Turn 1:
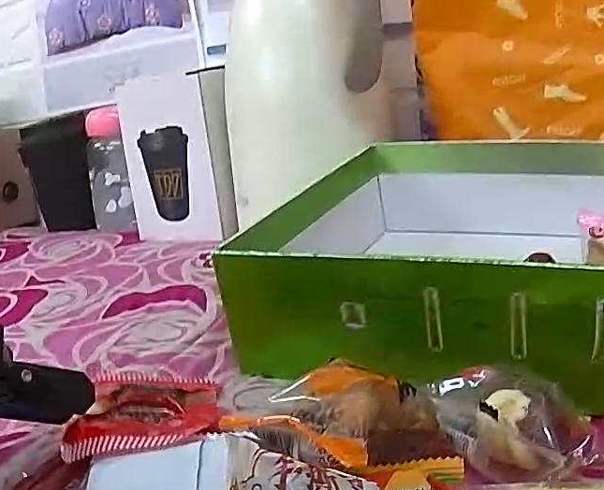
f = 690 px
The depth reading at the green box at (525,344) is 27.3 centimetres.
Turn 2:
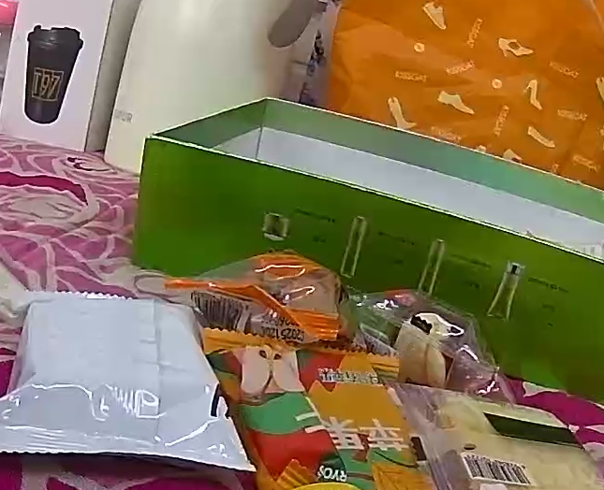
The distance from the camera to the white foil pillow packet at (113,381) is 19.1 centimetres.
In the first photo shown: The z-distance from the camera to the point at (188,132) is 57.7 centimetres.
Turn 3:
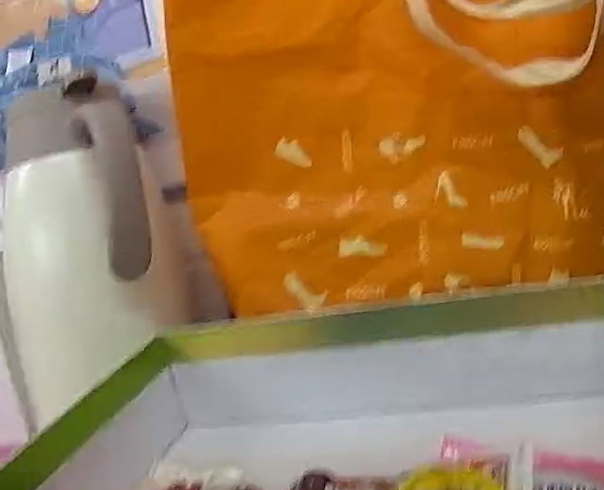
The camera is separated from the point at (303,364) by 41.1 centimetres.
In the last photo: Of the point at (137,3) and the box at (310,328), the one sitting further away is the point at (137,3).
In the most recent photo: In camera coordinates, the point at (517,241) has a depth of 38.8 centimetres.
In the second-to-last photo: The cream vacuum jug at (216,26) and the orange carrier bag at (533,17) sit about 23.7 centimetres from each other.
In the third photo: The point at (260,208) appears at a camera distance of 42.4 centimetres.
